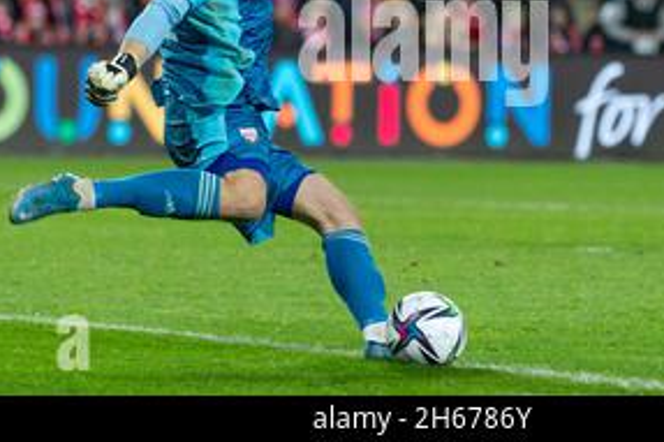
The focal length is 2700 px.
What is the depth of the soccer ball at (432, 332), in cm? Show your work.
Edge pixels: (388, 333), (467, 333)
Physical span ≈ 29.3 cm
Span in the image = 467 − 388 = 79 px
Depth = focal length × physical span / span in the image = 2700 × 29.3 / 79 = 1001.4 cm
